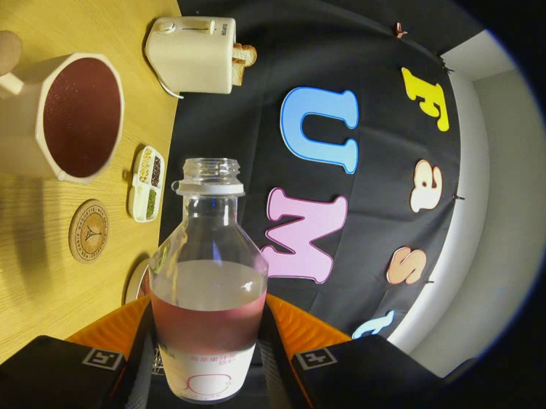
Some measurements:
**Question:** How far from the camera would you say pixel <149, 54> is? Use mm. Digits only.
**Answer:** 294

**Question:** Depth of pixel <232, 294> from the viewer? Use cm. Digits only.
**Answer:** 9.6

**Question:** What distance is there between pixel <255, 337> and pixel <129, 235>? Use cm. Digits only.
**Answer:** 31.9

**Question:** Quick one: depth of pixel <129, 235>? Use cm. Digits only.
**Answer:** 33.8

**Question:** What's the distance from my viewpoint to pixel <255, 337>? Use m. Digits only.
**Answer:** 0.116

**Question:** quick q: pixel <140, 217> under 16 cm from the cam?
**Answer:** no

